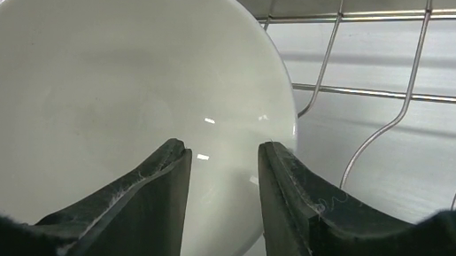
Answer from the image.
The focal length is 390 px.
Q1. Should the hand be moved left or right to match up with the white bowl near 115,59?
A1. left

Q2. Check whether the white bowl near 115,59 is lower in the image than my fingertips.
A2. no

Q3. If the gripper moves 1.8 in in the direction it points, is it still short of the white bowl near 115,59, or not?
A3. no

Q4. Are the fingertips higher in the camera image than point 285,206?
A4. yes

